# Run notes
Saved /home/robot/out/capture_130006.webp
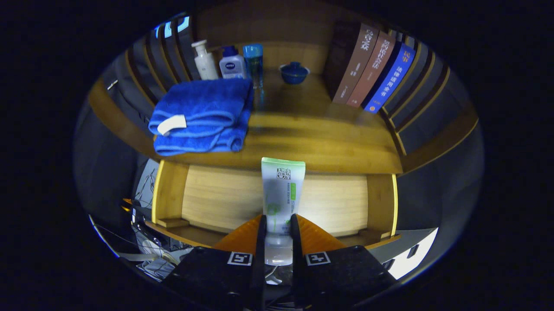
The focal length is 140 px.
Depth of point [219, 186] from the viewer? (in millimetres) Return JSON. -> {"value_mm": 312}
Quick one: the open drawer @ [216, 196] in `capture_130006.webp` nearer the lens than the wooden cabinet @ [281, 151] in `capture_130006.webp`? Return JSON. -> {"value": false}
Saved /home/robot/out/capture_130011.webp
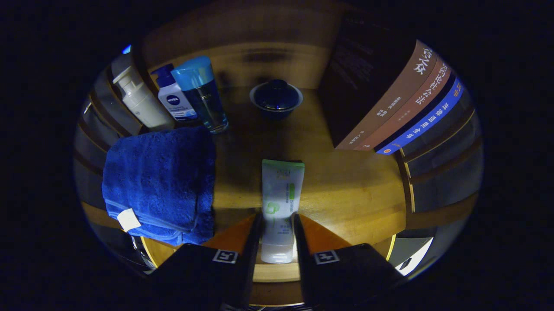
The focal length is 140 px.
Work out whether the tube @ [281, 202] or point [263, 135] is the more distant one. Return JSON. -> {"value": "point [263, 135]"}
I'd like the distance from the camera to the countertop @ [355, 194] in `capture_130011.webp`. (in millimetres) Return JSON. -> {"value_mm": 185}
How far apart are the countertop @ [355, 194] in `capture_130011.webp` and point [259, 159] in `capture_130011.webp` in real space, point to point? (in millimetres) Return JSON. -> {"value_mm": 153}
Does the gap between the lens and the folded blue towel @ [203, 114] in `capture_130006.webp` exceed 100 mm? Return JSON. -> {"value": true}
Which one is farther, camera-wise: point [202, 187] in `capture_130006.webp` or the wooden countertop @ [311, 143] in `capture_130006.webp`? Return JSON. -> {"value": "point [202, 187] in `capture_130006.webp`"}
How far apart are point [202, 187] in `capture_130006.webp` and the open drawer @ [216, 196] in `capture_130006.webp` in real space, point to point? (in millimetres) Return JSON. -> {"value_mm": 46}
